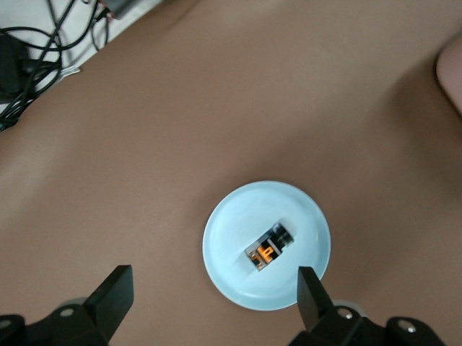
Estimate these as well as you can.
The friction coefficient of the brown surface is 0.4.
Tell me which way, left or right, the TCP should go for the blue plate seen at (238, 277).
Right.

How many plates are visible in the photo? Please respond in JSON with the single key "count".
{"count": 1}

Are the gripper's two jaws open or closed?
Open

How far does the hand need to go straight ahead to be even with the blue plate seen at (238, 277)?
24 cm.

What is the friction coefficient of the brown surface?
0.4

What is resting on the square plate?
The plate is round, not square; a small black and orange object rests on it.

